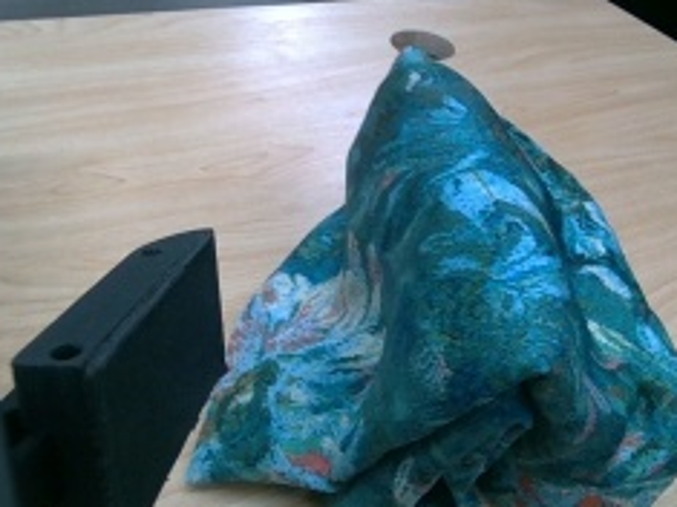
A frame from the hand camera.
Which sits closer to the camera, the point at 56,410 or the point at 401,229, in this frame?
point at 56,410
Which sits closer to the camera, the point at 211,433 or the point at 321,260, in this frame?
point at 211,433
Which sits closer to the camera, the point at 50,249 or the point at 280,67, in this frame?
point at 50,249
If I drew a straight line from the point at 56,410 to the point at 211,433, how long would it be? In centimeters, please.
14.3
